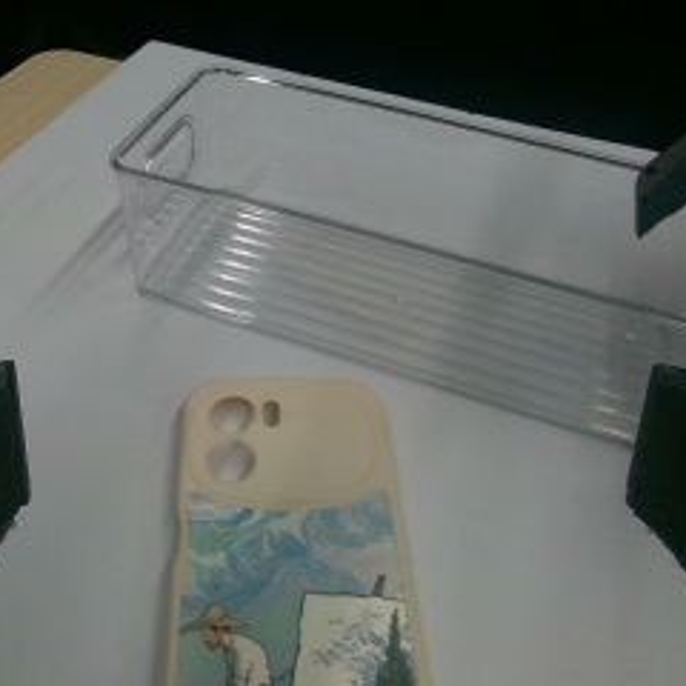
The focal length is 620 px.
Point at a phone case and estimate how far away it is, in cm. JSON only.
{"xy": [295, 558], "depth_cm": 20.9}
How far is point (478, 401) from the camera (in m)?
0.27
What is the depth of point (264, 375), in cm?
27.4
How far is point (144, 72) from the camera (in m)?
0.45
